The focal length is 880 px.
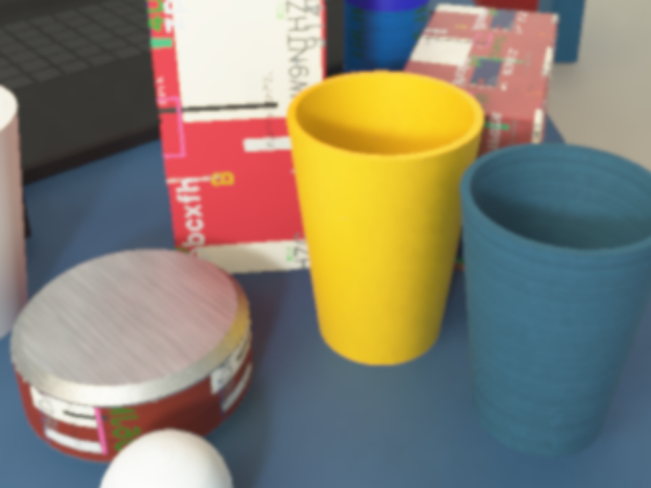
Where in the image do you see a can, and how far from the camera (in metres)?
(132,351), 0.308 metres

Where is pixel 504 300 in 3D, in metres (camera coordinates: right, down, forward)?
(0.056, 0.017, 0.276)

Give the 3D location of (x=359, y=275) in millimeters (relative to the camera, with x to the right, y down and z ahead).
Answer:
(13, 11, 323)

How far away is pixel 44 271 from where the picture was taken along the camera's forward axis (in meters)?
0.405

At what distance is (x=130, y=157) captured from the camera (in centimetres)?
49.1

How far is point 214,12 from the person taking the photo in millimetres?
330

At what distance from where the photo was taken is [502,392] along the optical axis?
0.992ft

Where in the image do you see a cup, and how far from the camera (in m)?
(381, 204), 0.299 m

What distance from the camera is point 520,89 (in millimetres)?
372

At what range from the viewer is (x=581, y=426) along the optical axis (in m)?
0.305

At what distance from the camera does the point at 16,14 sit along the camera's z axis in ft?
2.131

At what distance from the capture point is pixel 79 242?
42.4 centimetres

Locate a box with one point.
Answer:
(234, 49)
